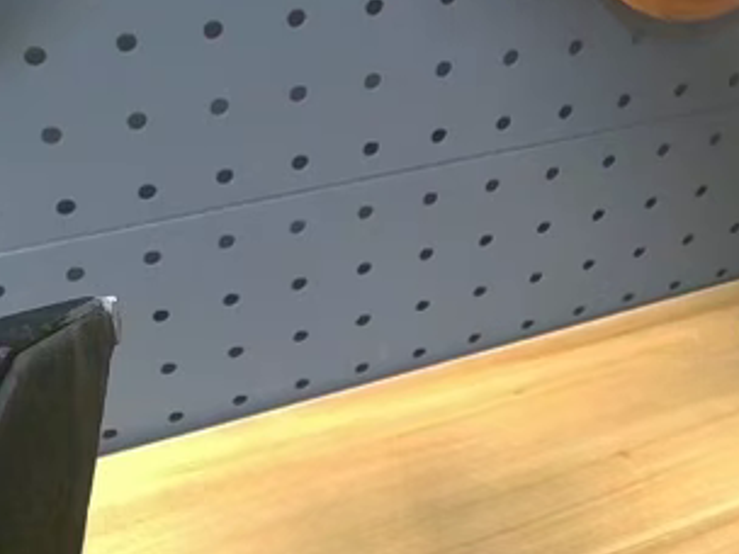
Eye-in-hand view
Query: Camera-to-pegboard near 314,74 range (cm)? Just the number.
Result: 28.5
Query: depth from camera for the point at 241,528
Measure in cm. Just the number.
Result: 32.1
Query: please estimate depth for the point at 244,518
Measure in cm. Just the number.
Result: 32.5
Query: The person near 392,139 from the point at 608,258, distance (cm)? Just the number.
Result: Person not visible
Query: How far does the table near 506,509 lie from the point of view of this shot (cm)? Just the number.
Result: 33.1
